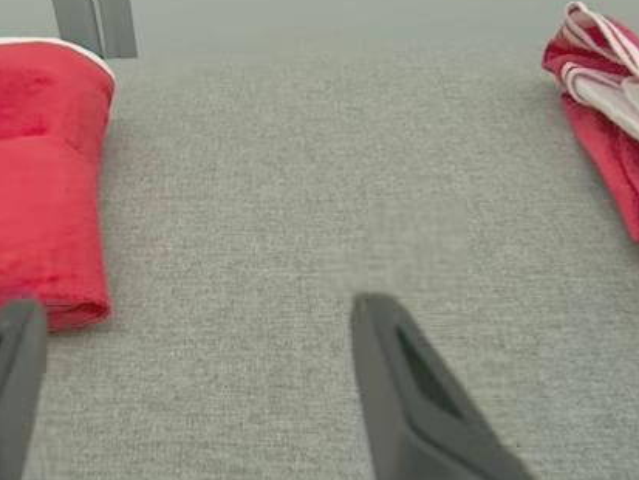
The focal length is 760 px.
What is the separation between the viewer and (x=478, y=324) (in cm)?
24.9

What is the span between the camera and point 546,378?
9.16 inches

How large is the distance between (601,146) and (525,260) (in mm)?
74

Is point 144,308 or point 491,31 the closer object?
point 144,308

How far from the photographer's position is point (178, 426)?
21.2 cm

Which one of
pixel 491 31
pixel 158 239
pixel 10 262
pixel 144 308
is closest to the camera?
pixel 10 262

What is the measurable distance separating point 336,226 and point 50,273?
0.356 ft

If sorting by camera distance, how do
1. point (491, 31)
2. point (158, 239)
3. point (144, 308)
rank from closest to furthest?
1. point (144, 308)
2. point (158, 239)
3. point (491, 31)

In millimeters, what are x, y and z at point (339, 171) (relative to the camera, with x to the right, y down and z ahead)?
(7, -28, 318)

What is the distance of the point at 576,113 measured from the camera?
0.35 metres

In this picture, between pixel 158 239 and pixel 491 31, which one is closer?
pixel 158 239

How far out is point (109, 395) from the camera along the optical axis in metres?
0.22

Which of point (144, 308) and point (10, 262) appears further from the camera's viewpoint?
point (144, 308)

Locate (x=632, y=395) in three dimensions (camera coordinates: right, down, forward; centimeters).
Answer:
(8.5, 4.3, 23.0)

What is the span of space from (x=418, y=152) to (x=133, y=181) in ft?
0.39

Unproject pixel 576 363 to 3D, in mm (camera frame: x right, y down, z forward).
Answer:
(73, 36, 238)

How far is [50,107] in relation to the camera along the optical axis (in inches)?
11.38

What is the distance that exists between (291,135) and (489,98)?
9.7cm

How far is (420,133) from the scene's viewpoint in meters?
0.35

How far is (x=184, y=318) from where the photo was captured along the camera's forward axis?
24.5cm

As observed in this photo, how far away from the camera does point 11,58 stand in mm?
297

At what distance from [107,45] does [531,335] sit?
1.985ft

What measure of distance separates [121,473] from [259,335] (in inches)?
2.48
